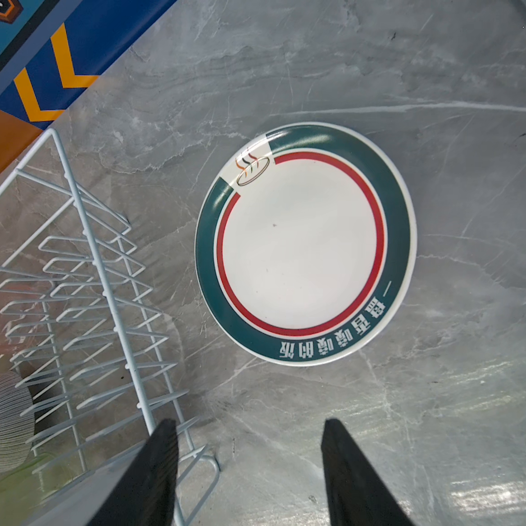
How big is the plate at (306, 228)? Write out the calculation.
Actual span ≈ 18.0 cm
Opposite edges: (293, 365), (318, 123)
Apparent span = √((318 − 293)² + (365 − 123)²) = 243 px
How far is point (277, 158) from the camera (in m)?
0.263
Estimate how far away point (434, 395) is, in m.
0.224
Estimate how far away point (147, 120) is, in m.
0.371
